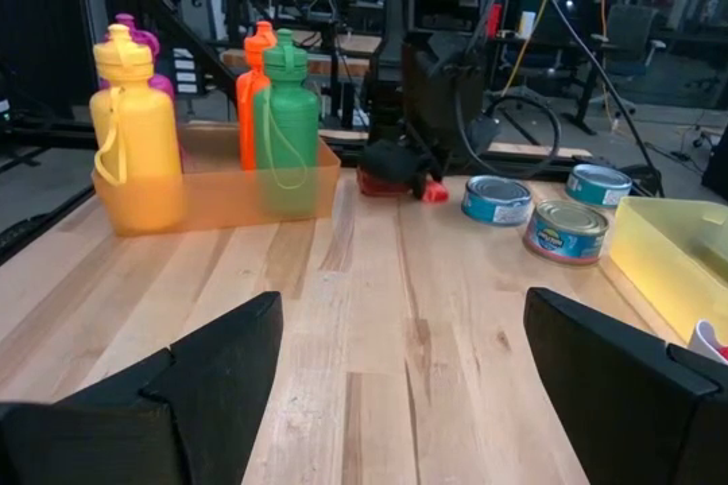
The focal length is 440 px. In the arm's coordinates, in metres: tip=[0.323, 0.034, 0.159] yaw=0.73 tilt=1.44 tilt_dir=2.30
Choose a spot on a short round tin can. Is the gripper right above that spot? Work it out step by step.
Short round tin can: at (565, 235)
Spot straight below the gripper: below the image
Gap right in the image ≈ 0.197 m
Gap up in the image ≈ 0.322 m
Image right, in the arm's axes = (cos(yaw), sin(yaw)) = (cos(0.73), sin(0.73)) = (0.745, 0.667)
Image up, in the arm's axes = (-sin(yaw), cos(yaw)) = (-0.667, 0.745)
Move = gap right × image right + gap up × image up = 0.197 × (0.745, 0.667) + 0.322 × (-0.667, 0.745) = (-0.068, 0.371) m
Goal = tip + move = (0.323, 0.034) + (-0.068, 0.371) = (0.255, 0.405) m
Distance to move = √((-0.068)² + 0.371²) = 0.377 m
Lined up (within 0.02 m)? 0.377 ≥ 0.02, so no
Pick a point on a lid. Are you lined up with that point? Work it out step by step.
Lid: at (286, 59)
Spot straight below the gripper: below the image
Gap right in the image ≈ -0.101 m
Gap up in the image ≈ 0.398 m
Image right, in the arm's axes = (cos(yaw), sin(yaw)) = (cos(0.73), sin(0.73)) = (0.745, 0.667)
Image up, in the arm's axes = (-sin(yaw), cos(yaw)) = (-0.667, 0.745)
Move = gap right × image right + gap up × image up = -0.101 × (0.745, 0.667) + 0.398 × (-0.667, 0.745) = (-0.341, 0.229) m
Goal = tip + move = (0.323, 0.034) + (-0.341, 0.229) = (-0.018, 0.263) m
Distance to move = √((-0.341)² + 0.229²) = 0.411 m
Lined up (within 0.02 m)? 0.411 ≥ 0.02, so no
